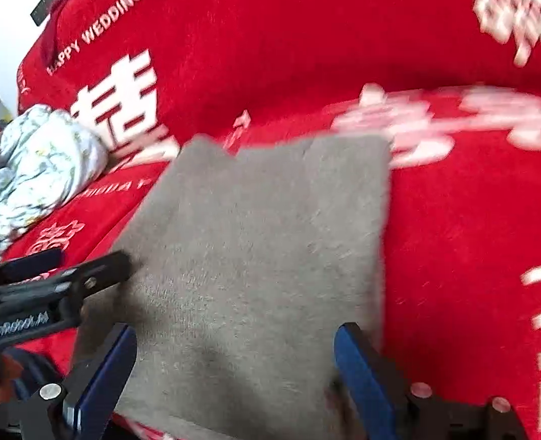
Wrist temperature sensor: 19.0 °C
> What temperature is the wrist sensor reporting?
The wrist sensor is reporting 19.0 °C.
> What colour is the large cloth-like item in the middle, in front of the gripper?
Grey
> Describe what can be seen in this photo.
A grey, soft-looking fabric item stands in the middle, with dark gripper parts around it at the left and bottom. Behind and beneath it is red fabric with white printing, and a pale patterned bundle sits at the left.
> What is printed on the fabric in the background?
White characters and lettering
> Guess how far the spot at [393, 83] is from the lens.
464 mm
